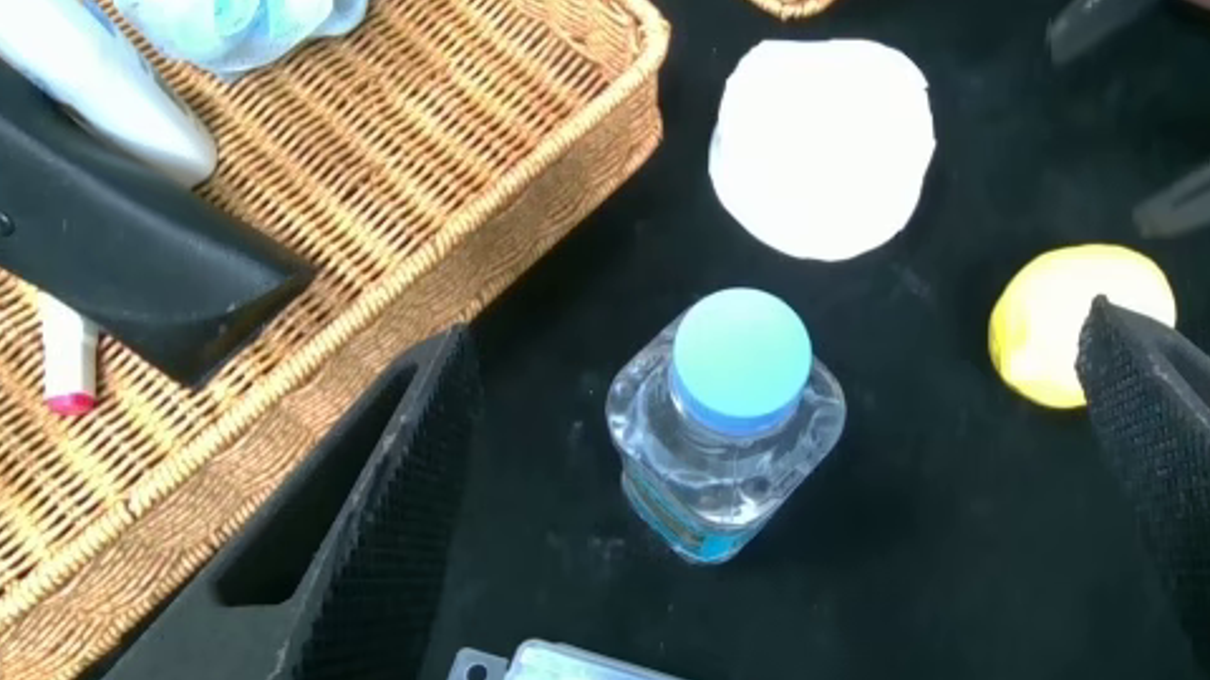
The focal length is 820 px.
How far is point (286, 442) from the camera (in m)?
0.30
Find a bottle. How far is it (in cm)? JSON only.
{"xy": [724, 404], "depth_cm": 18.0}
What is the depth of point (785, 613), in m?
0.32
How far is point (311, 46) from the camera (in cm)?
37.1
